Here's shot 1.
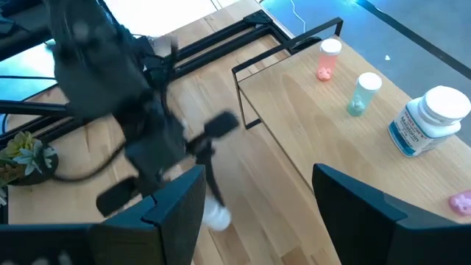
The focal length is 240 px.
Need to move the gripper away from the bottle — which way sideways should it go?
left
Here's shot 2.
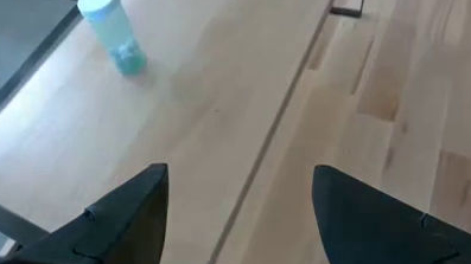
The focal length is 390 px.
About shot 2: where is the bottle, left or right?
left
